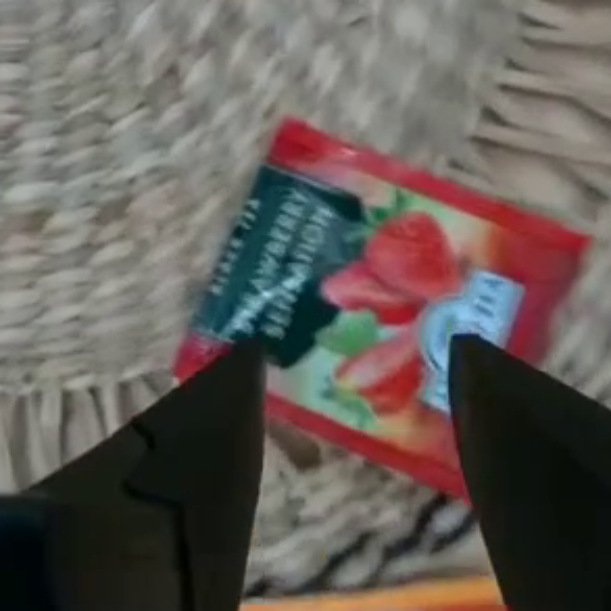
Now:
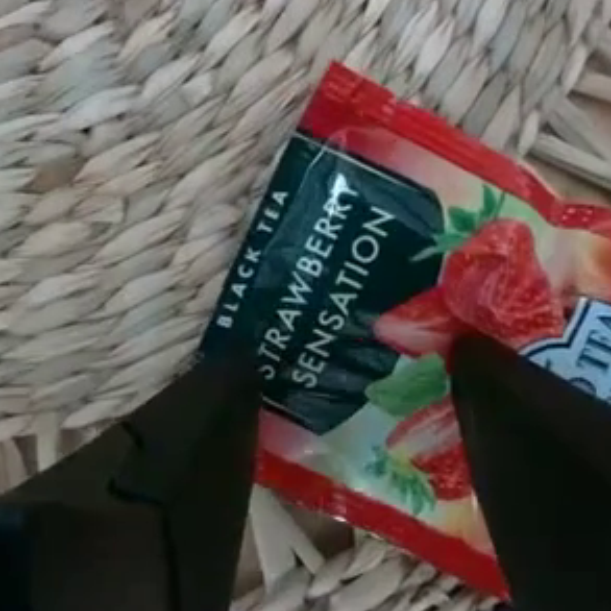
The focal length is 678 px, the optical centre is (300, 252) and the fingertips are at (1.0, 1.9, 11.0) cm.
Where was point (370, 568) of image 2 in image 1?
[331, 477]
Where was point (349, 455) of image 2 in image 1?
[306, 383]
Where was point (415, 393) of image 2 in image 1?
[353, 337]
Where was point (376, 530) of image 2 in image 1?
[330, 441]
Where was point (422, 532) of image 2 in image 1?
[365, 440]
